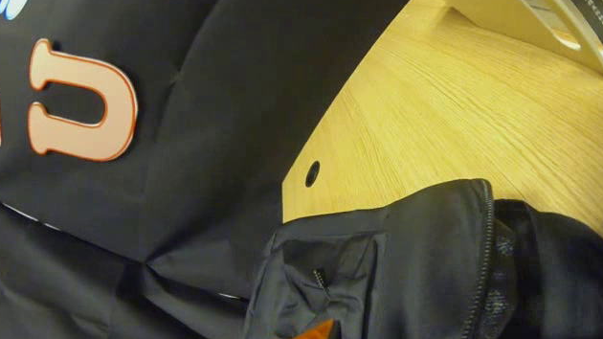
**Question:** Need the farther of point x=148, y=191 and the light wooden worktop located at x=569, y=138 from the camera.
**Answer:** Point x=148, y=191.

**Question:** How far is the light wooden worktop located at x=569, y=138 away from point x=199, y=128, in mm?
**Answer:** About 650 mm, straight-line.

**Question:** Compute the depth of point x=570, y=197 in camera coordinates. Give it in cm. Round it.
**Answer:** About 14 cm.

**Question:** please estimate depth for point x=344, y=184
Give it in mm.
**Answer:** Looks like 460 mm.

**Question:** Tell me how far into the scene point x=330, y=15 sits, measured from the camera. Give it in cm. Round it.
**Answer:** Estimated at 52 cm.

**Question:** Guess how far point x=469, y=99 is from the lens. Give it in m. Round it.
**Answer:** I'd say 0.27 m.

